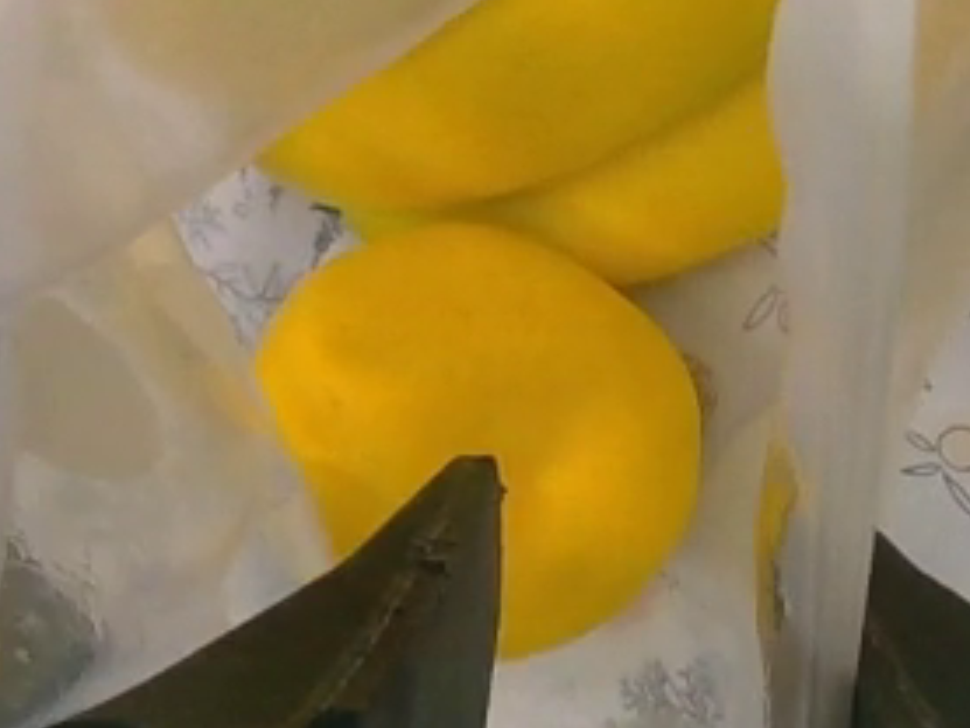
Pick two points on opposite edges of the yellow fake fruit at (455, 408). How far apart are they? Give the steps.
True span: about 7.2 cm
Edge pixels: (285, 307), (676, 540)
Apparent span = sqrt((676 - 285)^2 + (540 - 307)^2) = 455 px
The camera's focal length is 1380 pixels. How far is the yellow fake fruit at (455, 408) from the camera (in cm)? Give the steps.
Depth = focal length * true span / apparent span = 1380 * 7.2 / 455 = 21.8 cm
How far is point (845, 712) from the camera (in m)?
0.09
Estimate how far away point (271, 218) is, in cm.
32.0
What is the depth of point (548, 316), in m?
0.21
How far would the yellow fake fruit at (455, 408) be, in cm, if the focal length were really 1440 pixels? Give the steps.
Depth = focal length * true span / apparent span = 1440 * 7.2 / 455 = 22.8 cm
